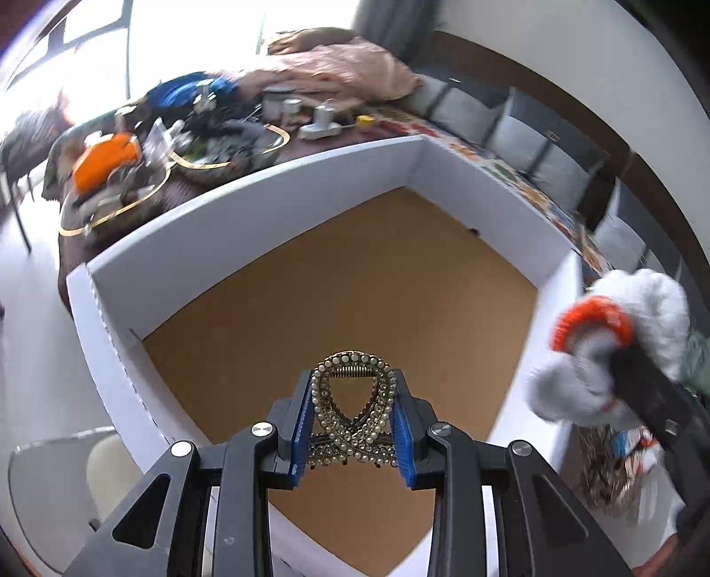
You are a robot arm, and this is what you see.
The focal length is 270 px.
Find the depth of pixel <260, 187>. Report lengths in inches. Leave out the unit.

8

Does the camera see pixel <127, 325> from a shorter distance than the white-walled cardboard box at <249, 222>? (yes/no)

yes

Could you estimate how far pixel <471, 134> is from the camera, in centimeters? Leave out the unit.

100

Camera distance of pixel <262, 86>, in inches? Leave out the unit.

24

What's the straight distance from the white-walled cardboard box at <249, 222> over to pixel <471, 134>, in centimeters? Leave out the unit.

127

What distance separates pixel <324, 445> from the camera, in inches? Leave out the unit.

4

